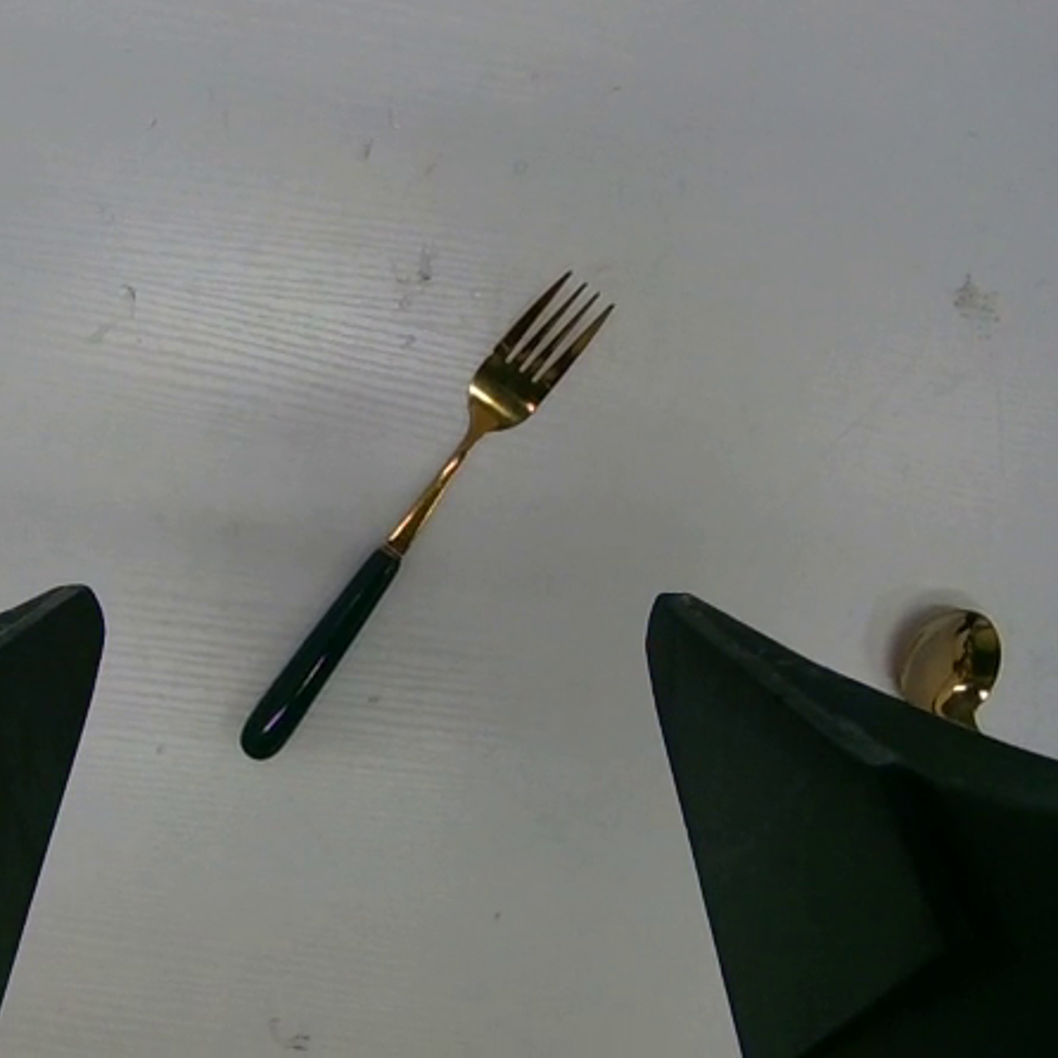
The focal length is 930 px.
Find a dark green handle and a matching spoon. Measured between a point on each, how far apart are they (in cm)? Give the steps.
Dark green handle: pixel (335, 636), depth ≈ 30.7 cm
Matching spoon: pixel (952, 663), depth ≈ 31.5 cm
Offset in the image plane ≈ 21.1 cm
Depth offset = 31.5 - 30.7 = 0.8 cm
Total distance = sqrt(offset in the image plane^2 + depth offset^2) = sqrt(21.1^2 + 0.8^2) = 21.1 cm
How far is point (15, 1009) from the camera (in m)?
0.319
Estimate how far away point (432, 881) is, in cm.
32.7
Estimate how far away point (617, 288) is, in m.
0.309
